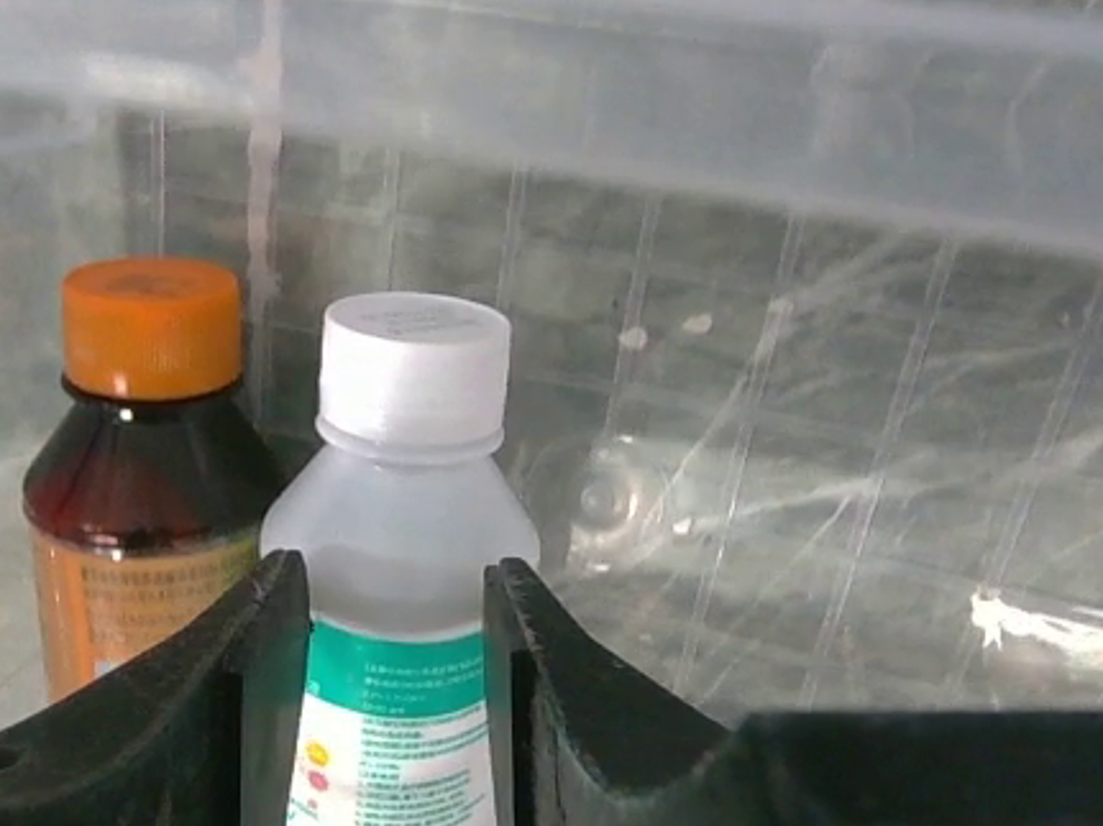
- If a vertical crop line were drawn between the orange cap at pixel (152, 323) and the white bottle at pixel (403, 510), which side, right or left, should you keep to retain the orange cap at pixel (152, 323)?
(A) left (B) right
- A
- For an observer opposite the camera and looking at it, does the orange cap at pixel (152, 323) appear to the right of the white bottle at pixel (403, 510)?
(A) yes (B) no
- A
